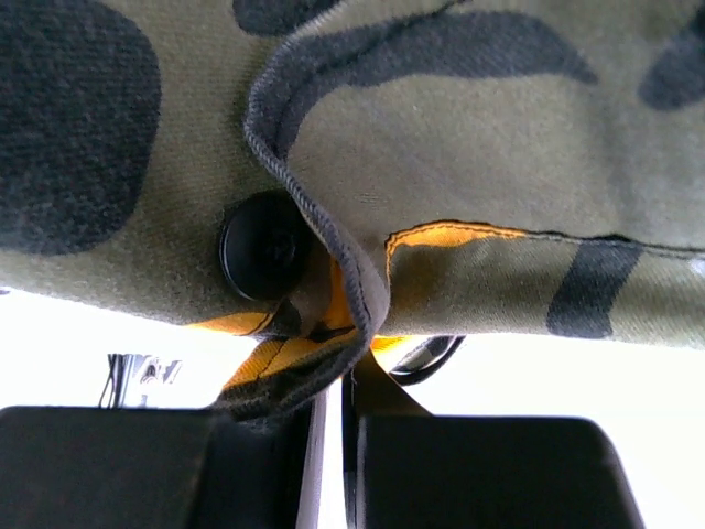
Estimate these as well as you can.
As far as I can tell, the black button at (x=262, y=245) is 9.5 cm from the camera.
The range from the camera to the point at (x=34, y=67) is 6.7 cm.
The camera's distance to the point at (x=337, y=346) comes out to 9.6 cm.
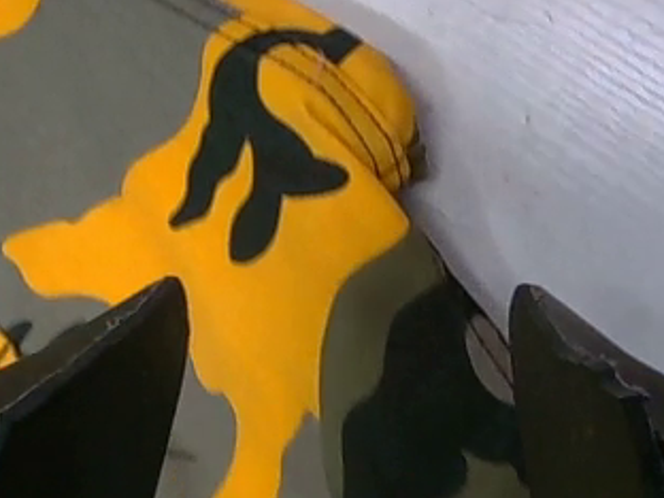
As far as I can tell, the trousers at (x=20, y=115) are 28.3 cm from the camera.
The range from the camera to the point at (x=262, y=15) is 24.8 cm.
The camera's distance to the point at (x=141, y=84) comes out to 26.2 cm.
